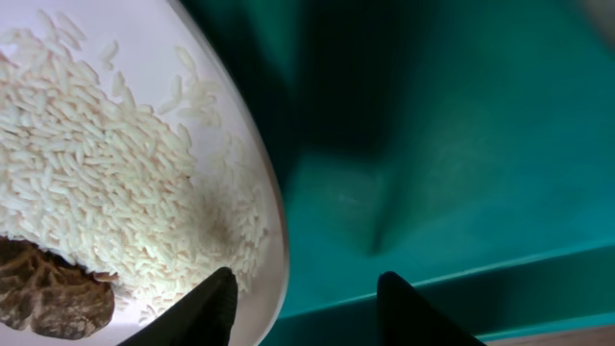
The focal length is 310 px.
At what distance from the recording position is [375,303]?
0.380 ft

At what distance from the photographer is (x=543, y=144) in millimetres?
78

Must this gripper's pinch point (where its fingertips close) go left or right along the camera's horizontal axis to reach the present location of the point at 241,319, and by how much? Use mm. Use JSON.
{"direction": "left", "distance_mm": 23}

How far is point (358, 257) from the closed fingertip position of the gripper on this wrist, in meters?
0.022

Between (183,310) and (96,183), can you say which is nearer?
(183,310)

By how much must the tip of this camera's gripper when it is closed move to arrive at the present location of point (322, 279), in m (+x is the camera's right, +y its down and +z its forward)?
(0.006, 0.005, 0.019)

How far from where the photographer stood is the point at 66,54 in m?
0.074

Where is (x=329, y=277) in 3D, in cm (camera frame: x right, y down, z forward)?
(0.7, 3.7, 11.3)

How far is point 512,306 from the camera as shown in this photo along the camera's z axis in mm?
99

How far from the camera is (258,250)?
9.8cm

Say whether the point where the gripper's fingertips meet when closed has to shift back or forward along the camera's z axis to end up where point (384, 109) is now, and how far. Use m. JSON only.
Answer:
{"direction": "back", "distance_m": 0.018}

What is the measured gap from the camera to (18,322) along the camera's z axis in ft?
0.317

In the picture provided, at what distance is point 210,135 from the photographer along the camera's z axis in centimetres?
8.3

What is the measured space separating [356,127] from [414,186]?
0.082 feet

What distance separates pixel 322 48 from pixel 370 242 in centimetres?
6.3

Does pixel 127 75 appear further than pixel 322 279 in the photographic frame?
No

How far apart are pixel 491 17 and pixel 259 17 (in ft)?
0.163

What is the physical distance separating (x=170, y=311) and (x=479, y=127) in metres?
0.084

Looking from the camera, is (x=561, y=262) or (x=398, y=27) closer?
(x=398, y=27)

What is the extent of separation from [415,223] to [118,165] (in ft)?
0.289

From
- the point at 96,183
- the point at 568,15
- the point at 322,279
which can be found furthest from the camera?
the point at 322,279

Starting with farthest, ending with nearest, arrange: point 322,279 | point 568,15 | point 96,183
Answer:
point 322,279, point 96,183, point 568,15

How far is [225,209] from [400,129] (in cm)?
5.5

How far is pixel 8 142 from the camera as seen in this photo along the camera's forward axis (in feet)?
0.262

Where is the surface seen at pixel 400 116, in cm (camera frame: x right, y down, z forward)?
(2.3, -1.4, 7.8)

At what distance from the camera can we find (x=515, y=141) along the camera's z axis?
0.078 metres

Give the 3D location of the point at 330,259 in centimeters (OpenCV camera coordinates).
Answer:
(0.7, 3.0, 10.8)
